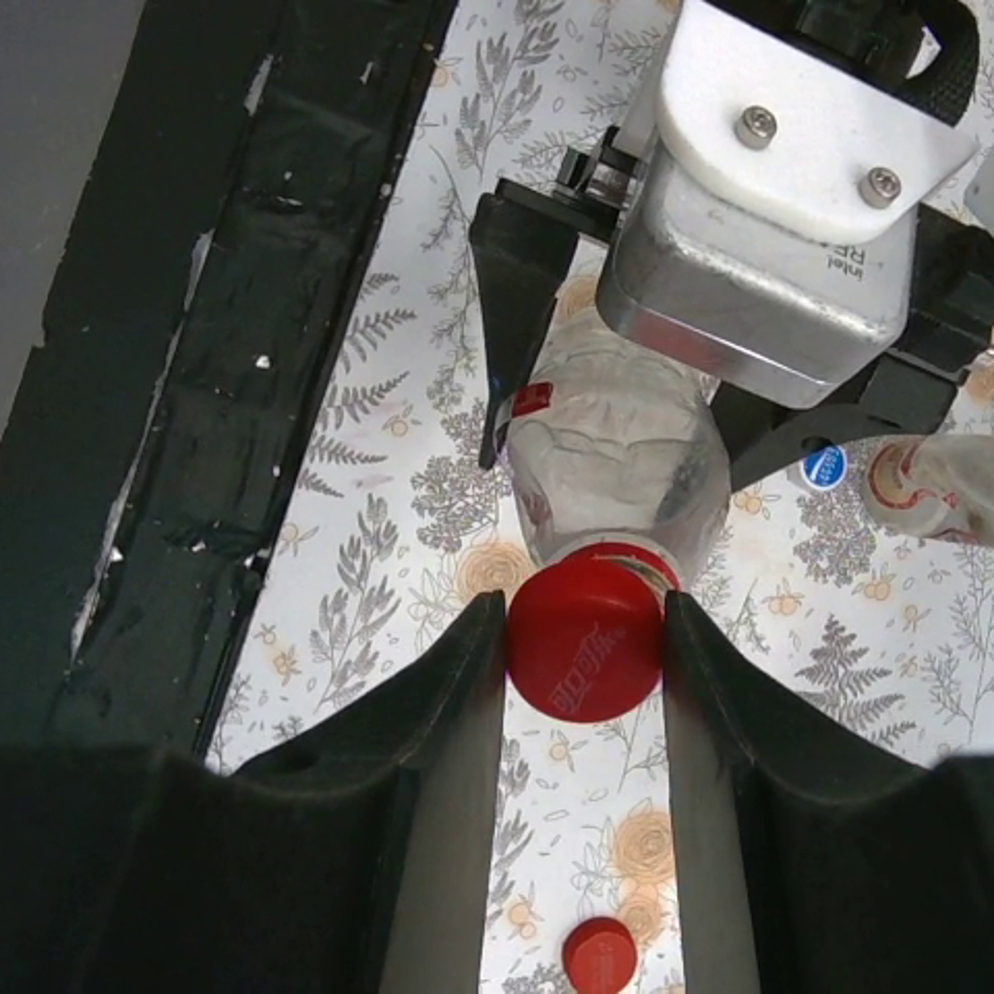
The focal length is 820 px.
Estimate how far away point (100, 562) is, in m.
0.375
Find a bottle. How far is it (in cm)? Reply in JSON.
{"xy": [951, 487], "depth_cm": 39.7}
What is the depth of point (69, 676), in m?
0.375
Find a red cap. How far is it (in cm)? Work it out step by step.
Position in the image: (601, 947)
Edges: (564, 955), (636, 955)
Size in the image = 636 − 564 = 72 px
Actual size ≈ 4.0 cm
Distance = focal length × actual size / size in the image = 820 × 4.0 / 72 = 45.6 cm
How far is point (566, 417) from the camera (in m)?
0.199
